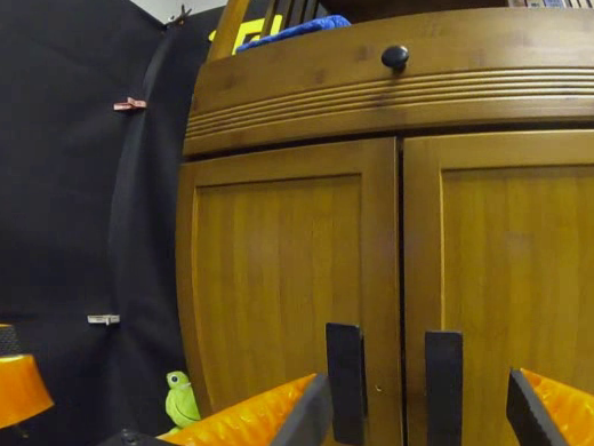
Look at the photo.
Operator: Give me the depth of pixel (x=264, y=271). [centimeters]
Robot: 38.0 centimeters
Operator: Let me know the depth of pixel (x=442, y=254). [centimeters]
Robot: 28.7 centimeters
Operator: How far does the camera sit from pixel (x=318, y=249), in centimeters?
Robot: 35.0 centimeters
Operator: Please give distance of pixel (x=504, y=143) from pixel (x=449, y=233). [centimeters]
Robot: 10.1 centimeters
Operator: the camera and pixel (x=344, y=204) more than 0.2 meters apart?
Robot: yep
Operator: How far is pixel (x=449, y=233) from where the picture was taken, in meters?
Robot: 0.286 meters
